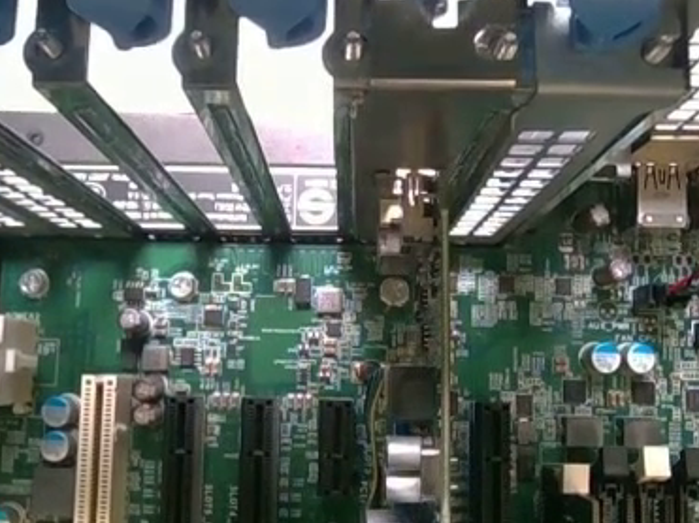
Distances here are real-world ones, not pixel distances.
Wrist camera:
Distance (the point at (264,258), the point at (211,217)): 0.7 in
the point at (236,76) distance from lens: 4.0 in
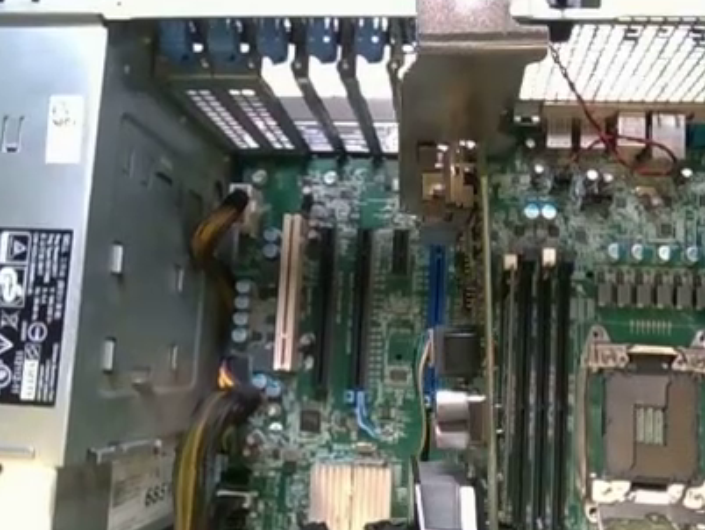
Distance (the point at (179,209), the point at (295,39)): 4.1 in
the point at (497,286) distance from lens: 14.9 in
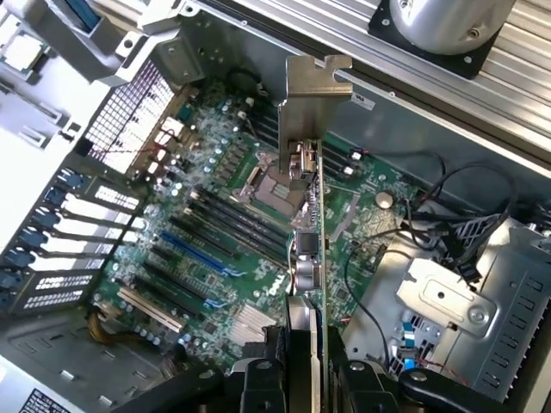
Distance (the point at (147,98), the point at (404,298)): 12.8 in
the point at (404,298) distance from lens: 12.2 in
